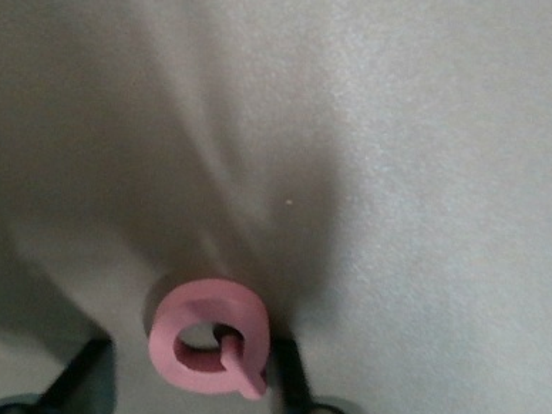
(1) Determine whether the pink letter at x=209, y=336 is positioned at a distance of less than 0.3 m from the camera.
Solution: Yep.
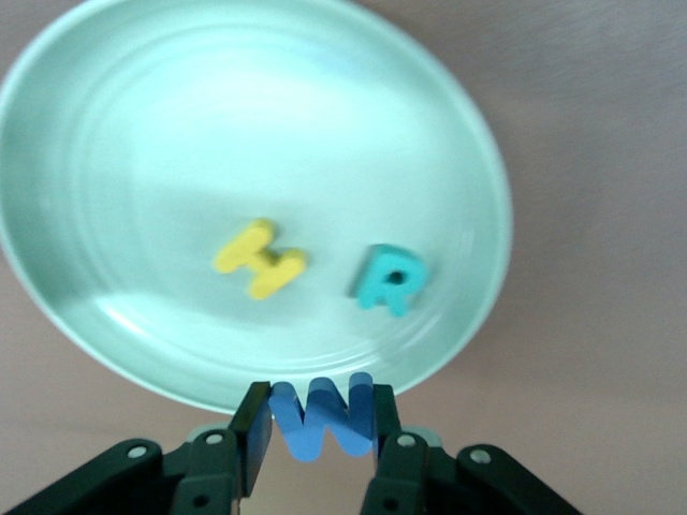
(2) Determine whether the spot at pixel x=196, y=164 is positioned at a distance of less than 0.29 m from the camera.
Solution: Yep.
